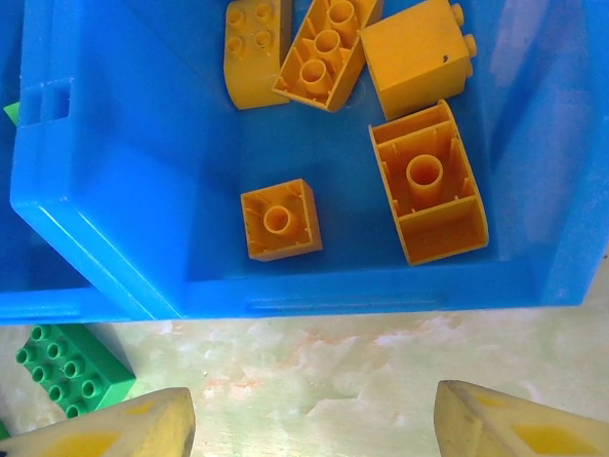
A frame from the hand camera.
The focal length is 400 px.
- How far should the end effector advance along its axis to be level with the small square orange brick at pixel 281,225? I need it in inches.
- 4.4 in
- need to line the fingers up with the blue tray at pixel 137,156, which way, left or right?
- left
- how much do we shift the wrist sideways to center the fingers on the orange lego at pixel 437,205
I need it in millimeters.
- 51 mm to the right
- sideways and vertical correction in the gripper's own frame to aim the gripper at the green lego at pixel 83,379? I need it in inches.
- 4.8 in to the left, 3.2 in down
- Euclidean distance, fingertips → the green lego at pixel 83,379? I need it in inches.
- 6.9 in
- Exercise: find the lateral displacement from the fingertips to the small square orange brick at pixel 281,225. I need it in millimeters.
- 14 mm to the left
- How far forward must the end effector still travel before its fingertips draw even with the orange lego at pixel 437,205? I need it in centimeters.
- 8.3 cm
